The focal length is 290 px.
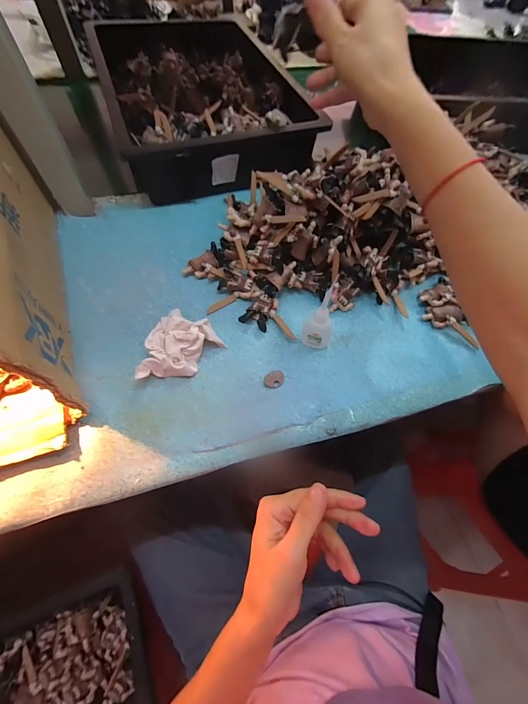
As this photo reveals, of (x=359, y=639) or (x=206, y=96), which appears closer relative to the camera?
(x=359, y=639)

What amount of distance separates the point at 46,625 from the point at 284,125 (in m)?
0.838

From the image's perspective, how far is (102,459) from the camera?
299 millimetres

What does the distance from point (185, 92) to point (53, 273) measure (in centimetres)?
37.7

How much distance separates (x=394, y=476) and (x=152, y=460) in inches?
17.76

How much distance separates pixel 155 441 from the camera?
0.311 m

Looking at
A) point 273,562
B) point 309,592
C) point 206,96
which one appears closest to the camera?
point 273,562

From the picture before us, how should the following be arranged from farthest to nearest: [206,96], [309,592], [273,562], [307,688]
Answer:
[206,96] → [309,592] → [307,688] → [273,562]

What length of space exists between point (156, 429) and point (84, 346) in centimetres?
13.8

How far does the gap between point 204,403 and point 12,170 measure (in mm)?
331

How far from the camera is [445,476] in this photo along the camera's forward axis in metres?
1.019

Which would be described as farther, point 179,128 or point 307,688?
point 179,128

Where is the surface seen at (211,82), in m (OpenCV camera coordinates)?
(-0.086, -0.442, 0.482)

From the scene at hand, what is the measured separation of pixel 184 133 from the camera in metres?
0.435

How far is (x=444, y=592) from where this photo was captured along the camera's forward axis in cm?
85.0

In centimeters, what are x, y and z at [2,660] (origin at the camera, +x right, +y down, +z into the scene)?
(-36.8, 43.4, 41.4)

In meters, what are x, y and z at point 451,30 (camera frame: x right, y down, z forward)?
(0.554, -0.948, 0.867)

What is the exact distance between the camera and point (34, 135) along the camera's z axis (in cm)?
34.4

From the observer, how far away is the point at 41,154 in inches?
14.27

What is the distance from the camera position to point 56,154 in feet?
1.209

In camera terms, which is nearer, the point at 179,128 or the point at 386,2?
the point at 386,2

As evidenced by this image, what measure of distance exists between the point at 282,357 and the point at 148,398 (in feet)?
0.537

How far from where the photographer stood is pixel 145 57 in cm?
55.5
